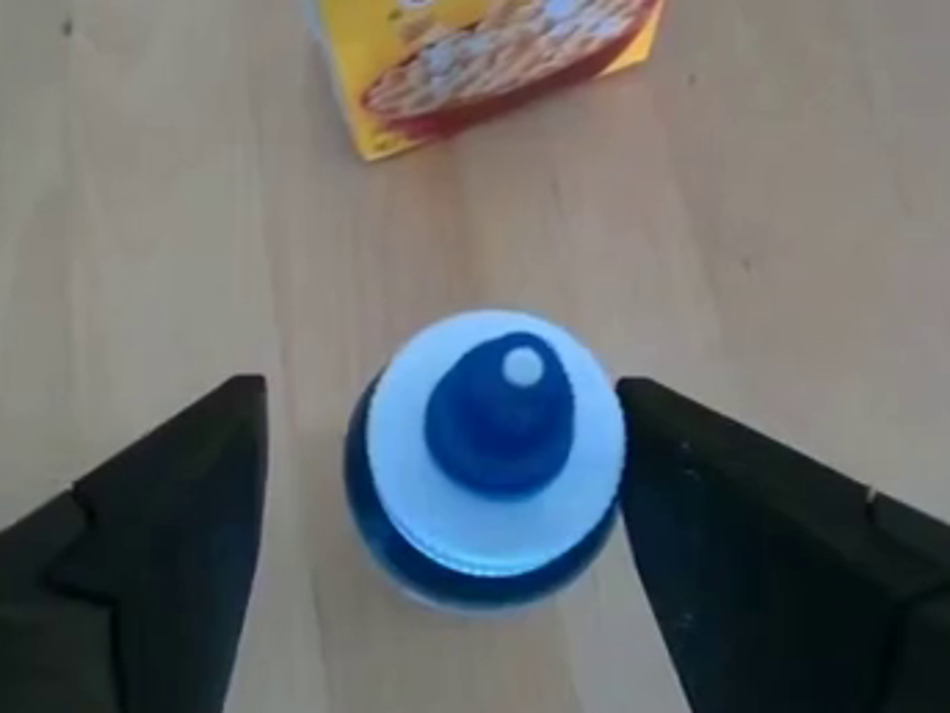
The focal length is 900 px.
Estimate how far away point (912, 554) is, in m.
0.064
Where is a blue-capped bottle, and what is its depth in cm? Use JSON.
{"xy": [484, 438], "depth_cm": 8.7}
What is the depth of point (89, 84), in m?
0.225
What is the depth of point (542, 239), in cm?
20.1
